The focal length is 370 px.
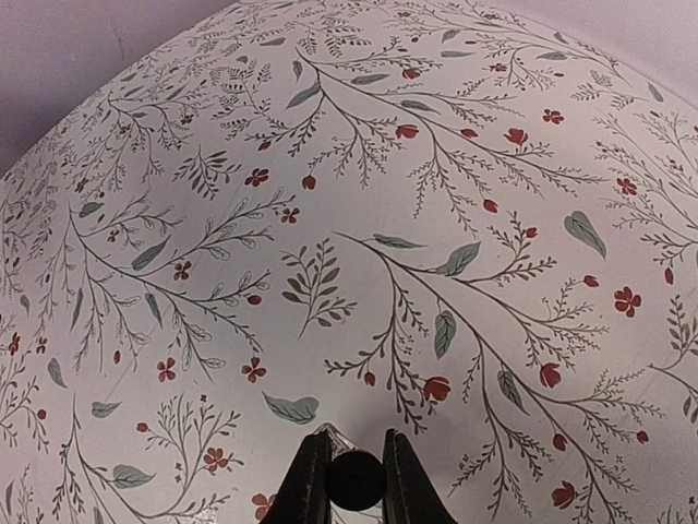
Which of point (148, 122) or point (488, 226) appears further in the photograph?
point (148, 122)

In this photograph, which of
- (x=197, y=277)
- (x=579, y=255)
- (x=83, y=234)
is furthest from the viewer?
(x=83, y=234)

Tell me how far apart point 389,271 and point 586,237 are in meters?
0.111

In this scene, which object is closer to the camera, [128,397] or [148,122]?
[128,397]

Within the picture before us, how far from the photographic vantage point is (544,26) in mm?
292

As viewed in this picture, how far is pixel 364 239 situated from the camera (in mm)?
200

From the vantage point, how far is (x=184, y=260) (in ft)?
0.712

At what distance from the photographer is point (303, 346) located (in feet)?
0.578

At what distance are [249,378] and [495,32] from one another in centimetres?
35.7

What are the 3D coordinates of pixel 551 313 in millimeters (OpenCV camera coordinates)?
(97, 26, 160)

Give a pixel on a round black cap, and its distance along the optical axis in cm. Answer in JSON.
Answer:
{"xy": [359, 480], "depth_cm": 7.4}

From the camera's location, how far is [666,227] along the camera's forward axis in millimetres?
167

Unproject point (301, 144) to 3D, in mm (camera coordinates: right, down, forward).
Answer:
(-34, -80, 249)

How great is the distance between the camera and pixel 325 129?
253mm

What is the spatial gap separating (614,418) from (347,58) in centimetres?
33.0

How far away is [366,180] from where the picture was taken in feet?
0.725

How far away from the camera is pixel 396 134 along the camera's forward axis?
0.237m

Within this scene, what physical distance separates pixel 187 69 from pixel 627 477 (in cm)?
51.0
